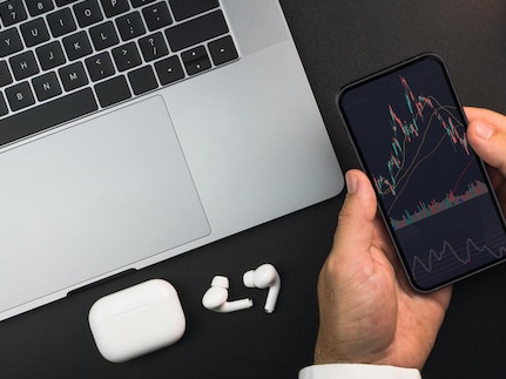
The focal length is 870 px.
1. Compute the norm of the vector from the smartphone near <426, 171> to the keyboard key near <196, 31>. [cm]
17.2 cm
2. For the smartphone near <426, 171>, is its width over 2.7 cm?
yes
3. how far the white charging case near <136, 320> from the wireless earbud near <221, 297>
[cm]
5.8 cm
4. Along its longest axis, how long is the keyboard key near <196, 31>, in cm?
3.8 cm
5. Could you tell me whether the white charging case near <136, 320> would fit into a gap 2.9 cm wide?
no
